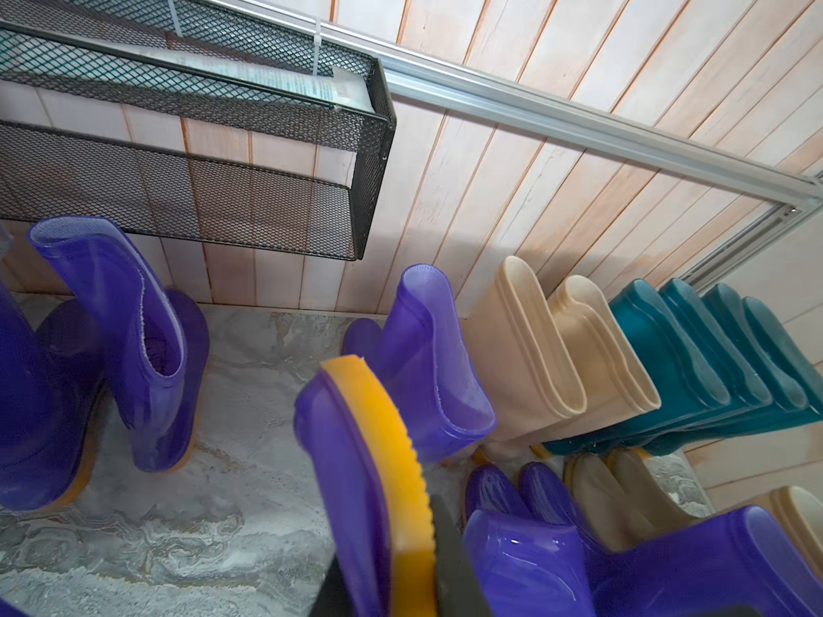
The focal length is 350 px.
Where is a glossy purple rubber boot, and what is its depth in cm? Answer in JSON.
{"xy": [416, 356], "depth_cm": 32.0}
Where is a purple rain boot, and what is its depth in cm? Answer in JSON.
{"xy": [8, 384], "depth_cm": 27.4}
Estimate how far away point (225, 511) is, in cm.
40.5
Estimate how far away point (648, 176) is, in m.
0.502
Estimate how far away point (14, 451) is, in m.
0.286
